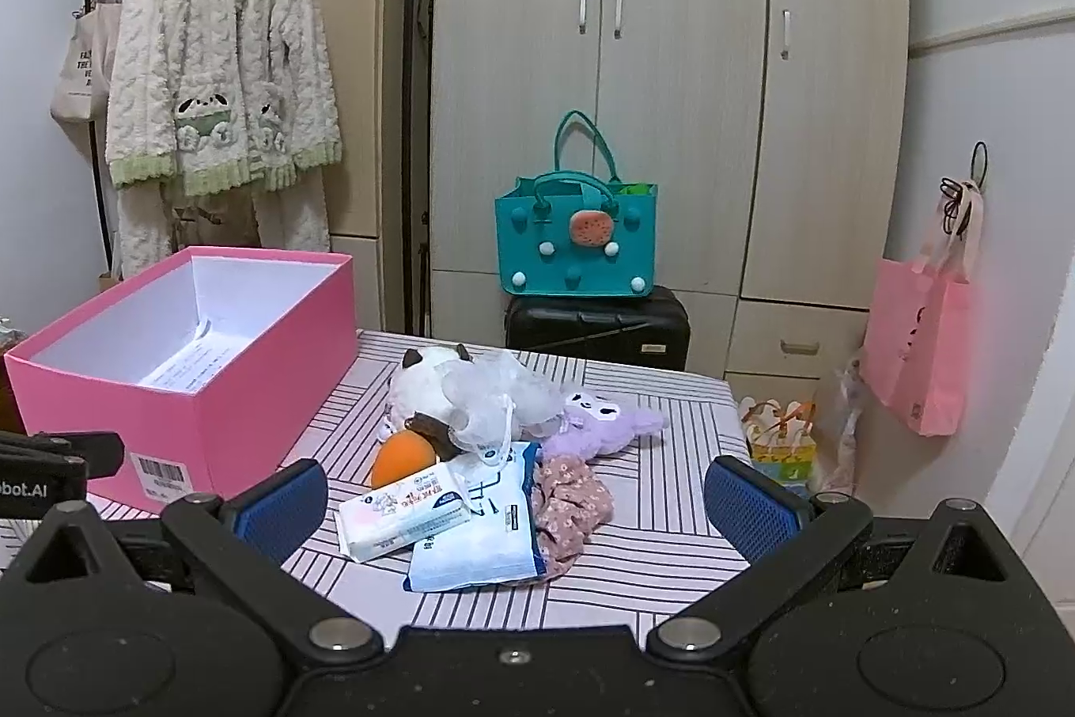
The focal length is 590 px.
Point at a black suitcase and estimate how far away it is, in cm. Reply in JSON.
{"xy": [598, 328], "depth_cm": 105.5}
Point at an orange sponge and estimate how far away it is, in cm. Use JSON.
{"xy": [404, 459], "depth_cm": 38.5}
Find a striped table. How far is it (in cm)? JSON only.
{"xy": [681, 542], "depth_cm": 36.0}
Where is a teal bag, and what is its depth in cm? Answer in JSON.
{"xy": [573, 240], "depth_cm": 104.3}
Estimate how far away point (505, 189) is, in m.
1.198
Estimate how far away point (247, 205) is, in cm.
137.7
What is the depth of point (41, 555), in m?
0.066
